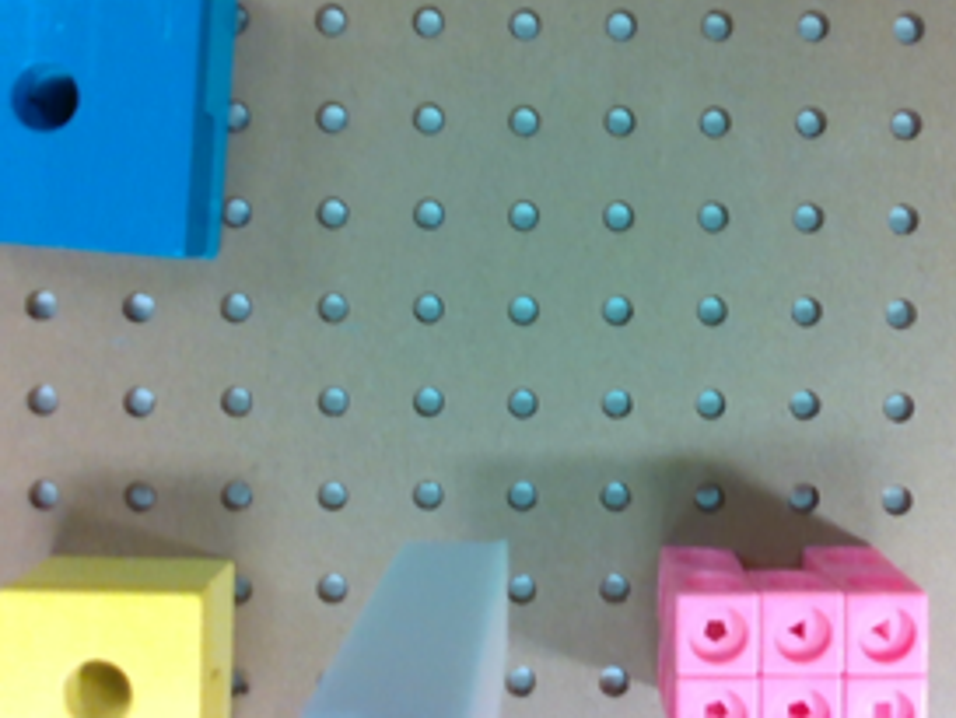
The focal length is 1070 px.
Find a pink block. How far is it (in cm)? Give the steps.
Pixel: (803, 604)
Edge pixels: (796, 572), (796, 674)
Size in the image = 674 − 572 = 102 px
Real size ≈ 2.4 cm
Depth = focal length × real size ÷ size in the image = 1070 × 2.4 ÷ 102 = 25.2 cm
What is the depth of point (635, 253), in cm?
28.7
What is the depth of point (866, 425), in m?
0.291
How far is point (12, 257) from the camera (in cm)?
28.5
